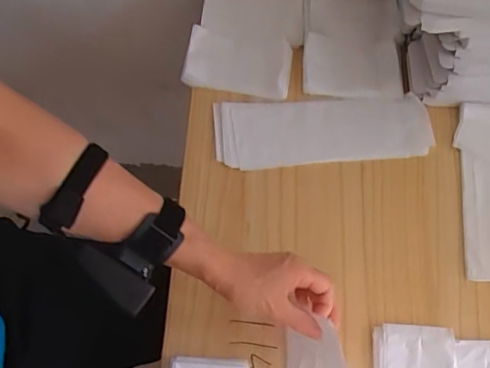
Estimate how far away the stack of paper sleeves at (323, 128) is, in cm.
59.6
